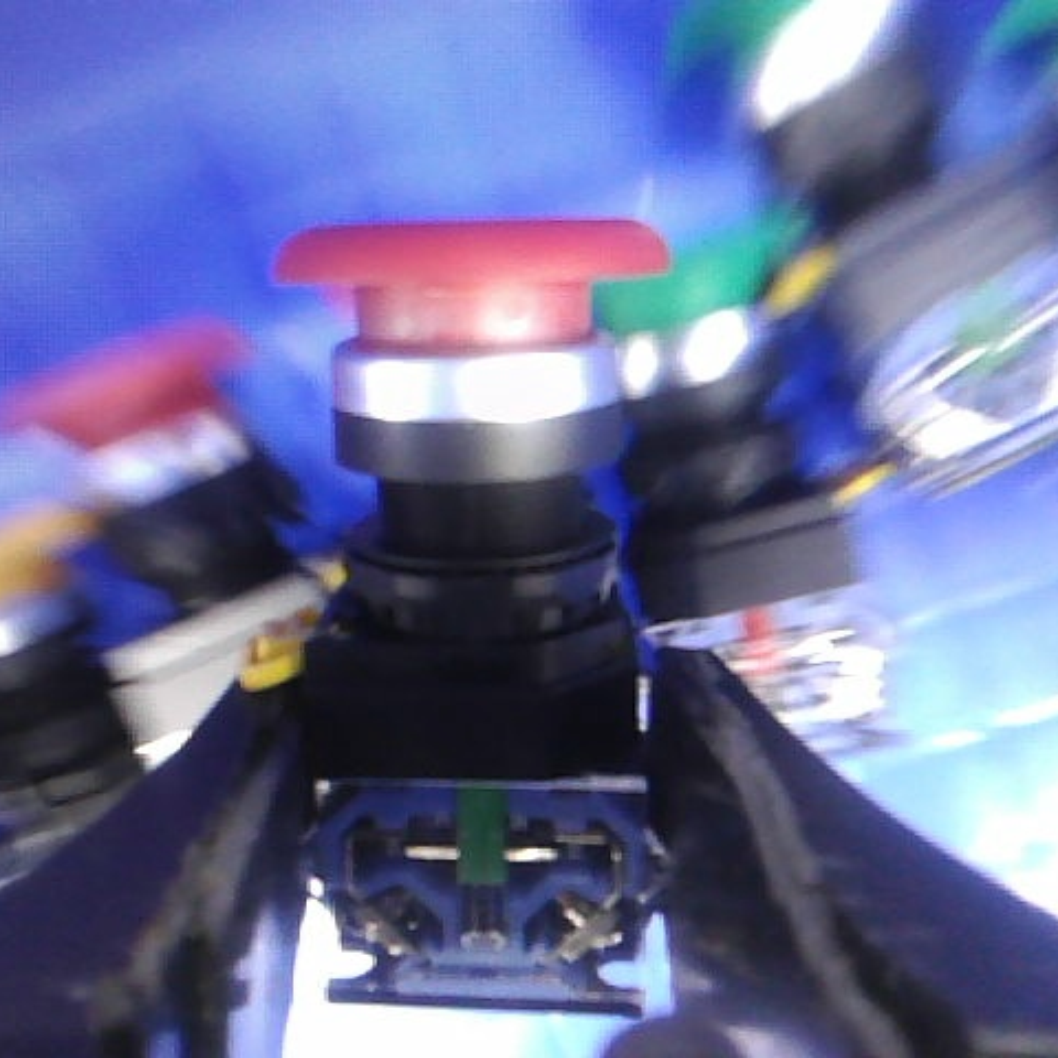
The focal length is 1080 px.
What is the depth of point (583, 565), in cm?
10.9
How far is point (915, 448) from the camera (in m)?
0.170
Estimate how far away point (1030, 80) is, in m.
0.167
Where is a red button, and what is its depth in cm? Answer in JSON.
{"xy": [461, 285], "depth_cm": 9.8}
